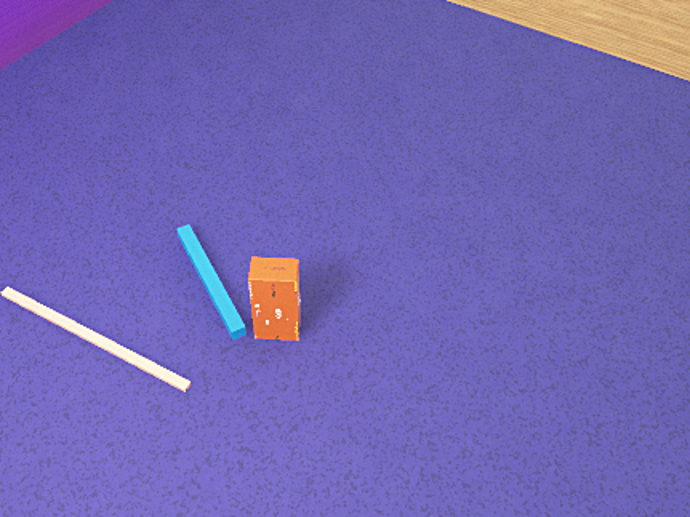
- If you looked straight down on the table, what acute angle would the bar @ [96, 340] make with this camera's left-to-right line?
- 27°.
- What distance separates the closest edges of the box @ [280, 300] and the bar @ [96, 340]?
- 7.1 cm.
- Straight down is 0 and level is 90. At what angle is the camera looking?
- 39°.
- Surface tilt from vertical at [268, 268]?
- 90°.
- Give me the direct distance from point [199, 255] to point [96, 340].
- 12.7 cm.
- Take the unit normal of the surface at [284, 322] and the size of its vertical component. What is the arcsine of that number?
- 0°.
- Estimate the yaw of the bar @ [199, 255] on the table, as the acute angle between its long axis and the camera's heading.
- 32°.
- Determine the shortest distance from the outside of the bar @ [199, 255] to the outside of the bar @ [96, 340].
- 5.6 cm.
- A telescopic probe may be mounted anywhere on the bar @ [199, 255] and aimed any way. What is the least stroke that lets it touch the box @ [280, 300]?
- 0.8 cm.
